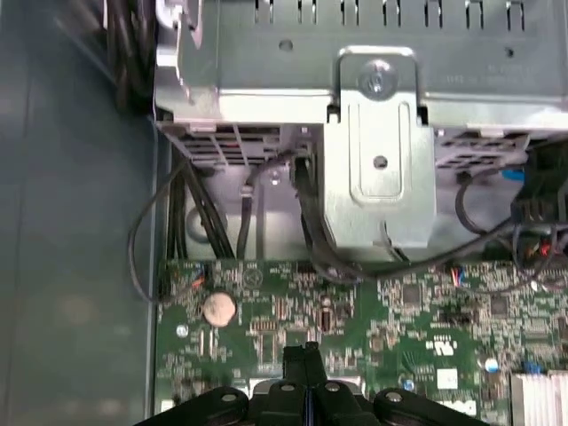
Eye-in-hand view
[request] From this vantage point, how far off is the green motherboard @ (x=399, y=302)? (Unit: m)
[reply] 0.227 m
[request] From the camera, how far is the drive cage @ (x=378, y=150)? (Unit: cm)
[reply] 15.0 cm
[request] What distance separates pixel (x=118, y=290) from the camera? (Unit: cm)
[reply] 17.4 cm
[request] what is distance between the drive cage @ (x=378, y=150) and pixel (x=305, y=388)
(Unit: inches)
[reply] 3.8 in
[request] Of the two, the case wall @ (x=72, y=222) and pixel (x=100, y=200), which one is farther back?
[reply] pixel (x=100, y=200)
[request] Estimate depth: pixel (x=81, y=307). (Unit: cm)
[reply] 14.0 cm
